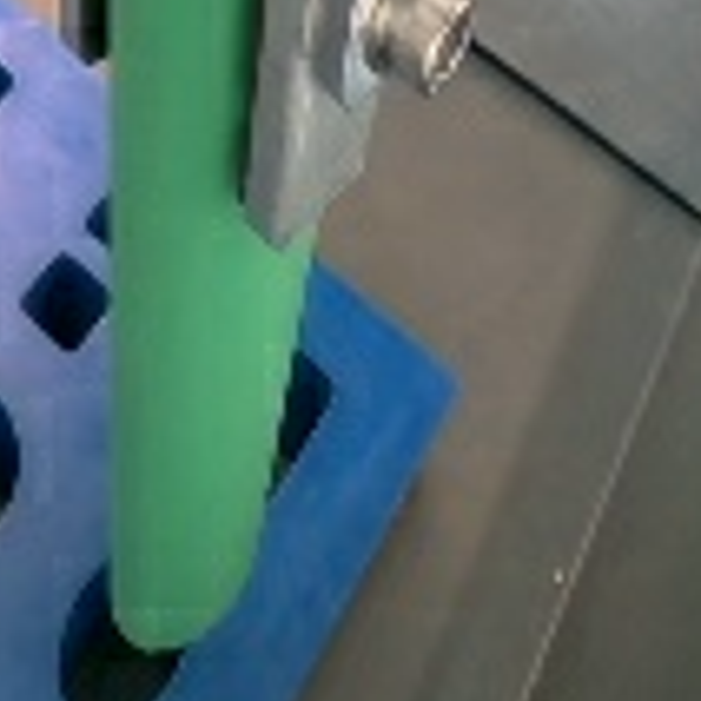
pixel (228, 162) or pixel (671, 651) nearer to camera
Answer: Pixel (228, 162)
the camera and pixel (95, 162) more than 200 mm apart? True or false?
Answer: True
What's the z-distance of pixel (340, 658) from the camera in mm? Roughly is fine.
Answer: 356 mm
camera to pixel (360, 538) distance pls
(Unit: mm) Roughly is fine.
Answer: 319 mm
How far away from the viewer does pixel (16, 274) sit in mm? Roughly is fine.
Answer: 325 mm
